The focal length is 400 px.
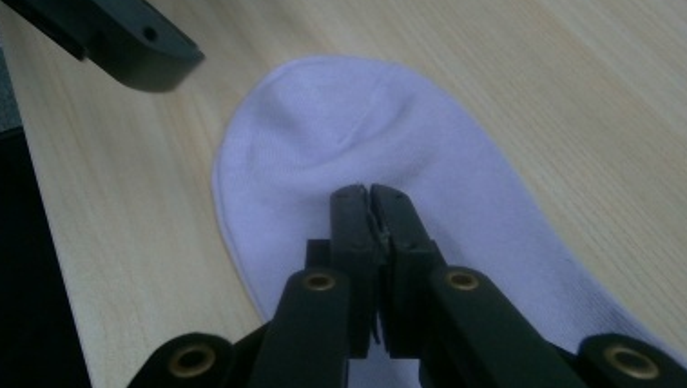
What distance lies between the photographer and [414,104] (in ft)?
0.447

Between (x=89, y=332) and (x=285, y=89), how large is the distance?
0.311 feet

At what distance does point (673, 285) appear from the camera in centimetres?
11.5

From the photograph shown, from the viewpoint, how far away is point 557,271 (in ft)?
0.378

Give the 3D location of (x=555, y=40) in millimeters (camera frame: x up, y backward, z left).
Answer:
(57, -149, -79)

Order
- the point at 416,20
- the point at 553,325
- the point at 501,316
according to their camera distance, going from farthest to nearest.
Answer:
the point at 416,20 → the point at 553,325 → the point at 501,316

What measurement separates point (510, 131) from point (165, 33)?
10.7 cm

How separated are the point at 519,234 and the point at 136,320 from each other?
0.368ft

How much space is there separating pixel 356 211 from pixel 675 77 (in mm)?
137

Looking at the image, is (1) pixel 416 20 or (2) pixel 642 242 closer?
(2) pixel 642 242

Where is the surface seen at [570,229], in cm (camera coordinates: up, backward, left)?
(-1.1, -12.0, -6.8)

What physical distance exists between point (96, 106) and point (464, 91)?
128 millimetres

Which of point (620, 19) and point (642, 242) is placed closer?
point (642, 242)

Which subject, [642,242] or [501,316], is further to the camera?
[642,242]

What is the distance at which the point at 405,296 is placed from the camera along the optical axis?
6.7cm

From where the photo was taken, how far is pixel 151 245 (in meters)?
0.115

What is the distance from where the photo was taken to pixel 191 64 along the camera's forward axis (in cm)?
9.0

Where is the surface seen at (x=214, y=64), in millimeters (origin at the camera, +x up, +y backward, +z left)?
(47, -141, 47)

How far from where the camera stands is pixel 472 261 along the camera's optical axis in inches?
4.55

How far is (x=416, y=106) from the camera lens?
0.136 metres

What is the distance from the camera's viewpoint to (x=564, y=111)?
13.7 centimetres

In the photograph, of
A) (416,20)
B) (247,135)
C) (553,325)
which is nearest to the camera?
(553,325)

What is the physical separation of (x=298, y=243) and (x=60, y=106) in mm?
98
